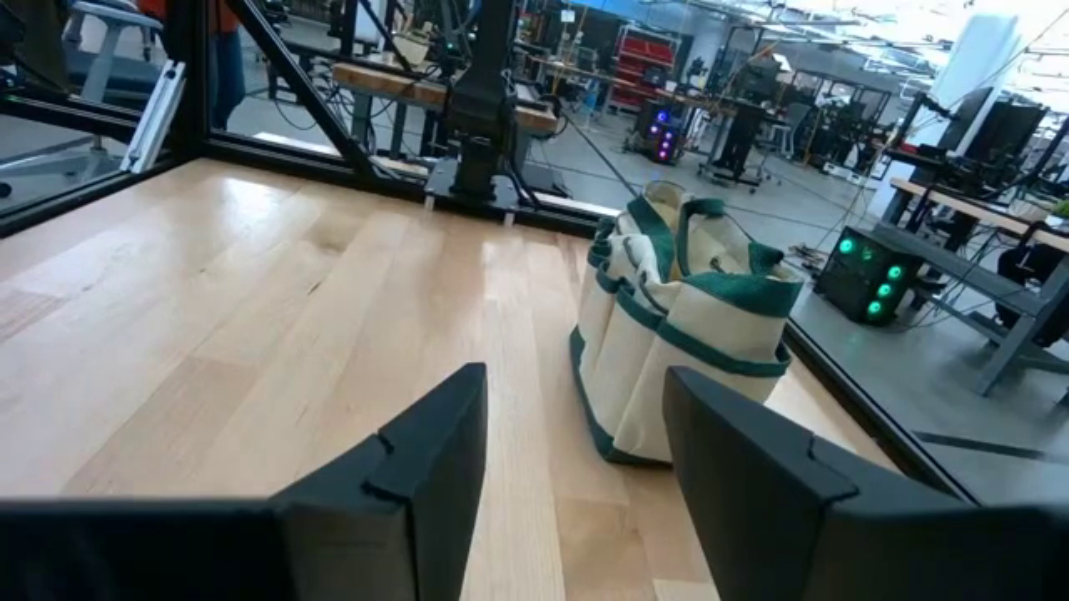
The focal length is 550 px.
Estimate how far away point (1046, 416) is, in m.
2.477
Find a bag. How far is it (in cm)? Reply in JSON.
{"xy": [689, 297], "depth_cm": 29.5}
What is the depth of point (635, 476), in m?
0.340
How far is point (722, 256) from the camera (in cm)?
34.6
